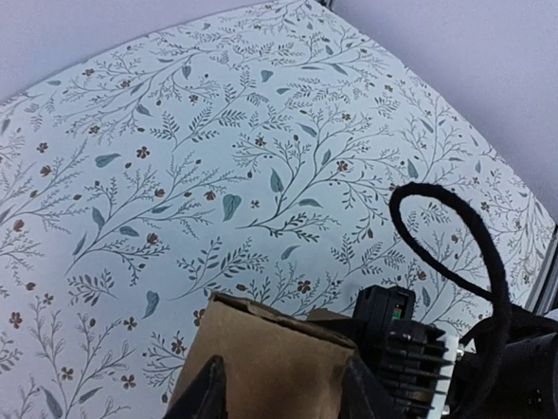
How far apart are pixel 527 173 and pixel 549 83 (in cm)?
18.9

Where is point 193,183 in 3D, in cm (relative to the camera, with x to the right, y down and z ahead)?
(-9.4, -2.9, 34.7)

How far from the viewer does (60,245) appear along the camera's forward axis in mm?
284

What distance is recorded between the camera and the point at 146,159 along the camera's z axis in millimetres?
350

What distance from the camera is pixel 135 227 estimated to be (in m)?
0.31

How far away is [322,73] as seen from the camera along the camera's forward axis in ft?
1.58

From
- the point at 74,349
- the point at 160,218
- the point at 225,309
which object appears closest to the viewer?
the point at 225,309

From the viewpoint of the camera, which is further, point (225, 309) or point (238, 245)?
point (238, 245)

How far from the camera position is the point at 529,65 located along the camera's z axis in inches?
16.00

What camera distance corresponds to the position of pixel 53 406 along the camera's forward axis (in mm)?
211

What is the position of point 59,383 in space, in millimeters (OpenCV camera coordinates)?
(-205, 162, 224)

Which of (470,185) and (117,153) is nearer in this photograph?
(117,153)

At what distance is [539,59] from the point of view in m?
0.38

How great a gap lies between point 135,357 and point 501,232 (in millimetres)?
493

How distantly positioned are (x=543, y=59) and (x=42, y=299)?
0.78m

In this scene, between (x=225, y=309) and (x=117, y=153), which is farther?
(x=117, y=153)

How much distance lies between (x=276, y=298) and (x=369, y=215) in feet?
0.49

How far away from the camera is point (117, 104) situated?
14.98 inches

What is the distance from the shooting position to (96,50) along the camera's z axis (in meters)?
0.42

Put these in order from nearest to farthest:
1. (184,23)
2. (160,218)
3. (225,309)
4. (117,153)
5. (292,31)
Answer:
(225,309) → (160,218) → (117,153) → (184,23) → (292,31)

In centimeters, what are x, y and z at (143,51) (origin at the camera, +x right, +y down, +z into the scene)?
(-21.5, -24.8, 43.9)

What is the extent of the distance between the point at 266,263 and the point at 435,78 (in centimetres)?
53.0

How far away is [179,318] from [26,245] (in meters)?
0.19
